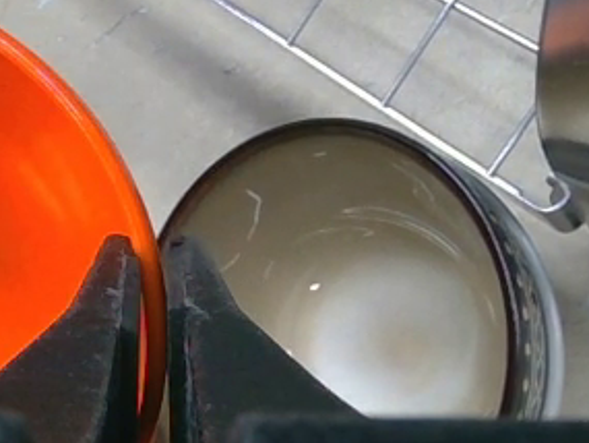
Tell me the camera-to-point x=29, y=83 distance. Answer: Around 13.2 centimetres.
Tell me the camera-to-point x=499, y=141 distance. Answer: Around 30.1 centimetres.
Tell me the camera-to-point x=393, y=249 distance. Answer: Around 25.0 centimetres.
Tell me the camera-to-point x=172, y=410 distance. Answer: Around 7.9 centimetres.
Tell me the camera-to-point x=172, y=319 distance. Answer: Around 10.6 centimetres.
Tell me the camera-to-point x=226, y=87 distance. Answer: Around 34.5 centimetres.
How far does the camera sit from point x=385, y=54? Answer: Around 32.1 centimetres.
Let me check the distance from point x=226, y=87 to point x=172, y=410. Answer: Around 27.5 centimetres.
